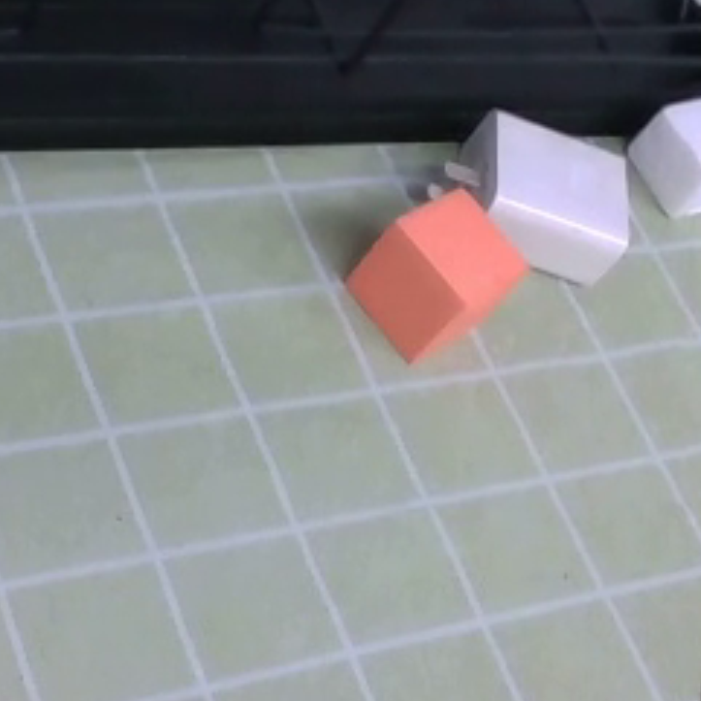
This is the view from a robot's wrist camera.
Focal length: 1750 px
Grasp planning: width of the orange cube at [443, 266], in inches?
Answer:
It's about 2 inches across.
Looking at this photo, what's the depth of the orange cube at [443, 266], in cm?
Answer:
It's about 55 centimetres away.
